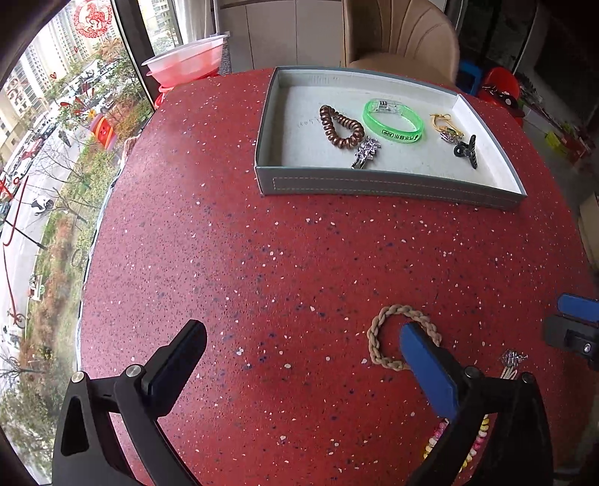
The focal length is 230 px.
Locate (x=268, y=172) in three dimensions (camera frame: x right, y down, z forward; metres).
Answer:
(-0.025, -0.061, 0.163)

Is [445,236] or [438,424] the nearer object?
[438,424]

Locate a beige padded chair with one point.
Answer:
(400, 36)

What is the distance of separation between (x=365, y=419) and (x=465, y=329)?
106 mm

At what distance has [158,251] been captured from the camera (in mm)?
173

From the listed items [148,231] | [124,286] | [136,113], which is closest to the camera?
[124,286]

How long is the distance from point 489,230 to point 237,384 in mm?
268

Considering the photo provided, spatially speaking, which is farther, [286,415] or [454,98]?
[454,98]

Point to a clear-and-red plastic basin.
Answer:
(187, 62)

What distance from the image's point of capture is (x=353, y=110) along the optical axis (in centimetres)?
23.8

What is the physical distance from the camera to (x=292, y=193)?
0.188m

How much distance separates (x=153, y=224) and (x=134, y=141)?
865mm

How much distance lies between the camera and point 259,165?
16.7cm

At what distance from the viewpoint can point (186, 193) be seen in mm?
195

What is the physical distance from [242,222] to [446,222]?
182 millimetres

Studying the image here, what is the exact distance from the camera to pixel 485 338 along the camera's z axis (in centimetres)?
14.2

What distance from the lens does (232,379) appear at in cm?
13.7

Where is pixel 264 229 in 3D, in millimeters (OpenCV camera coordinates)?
(-30, -20, 180)

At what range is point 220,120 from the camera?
239 mm
